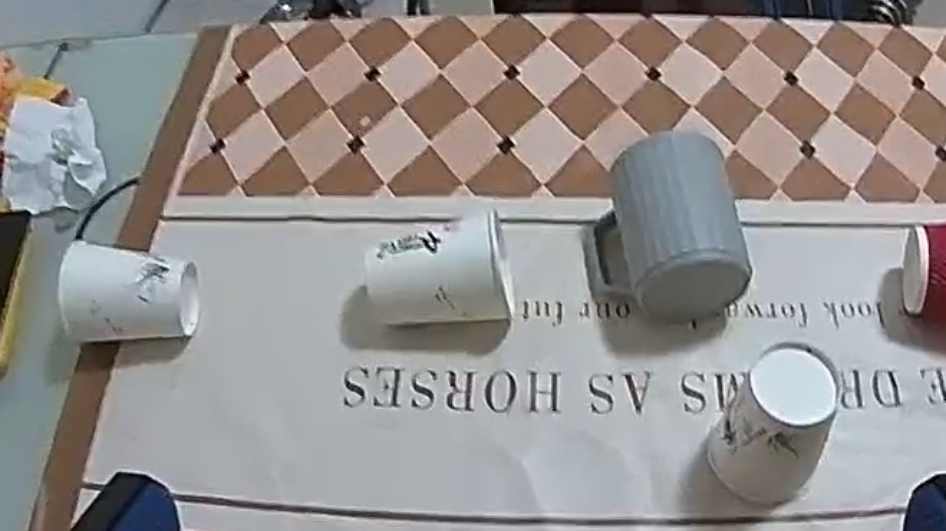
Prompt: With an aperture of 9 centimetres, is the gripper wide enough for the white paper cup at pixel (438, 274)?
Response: Yes.

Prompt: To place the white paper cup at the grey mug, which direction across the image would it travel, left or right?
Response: Right.

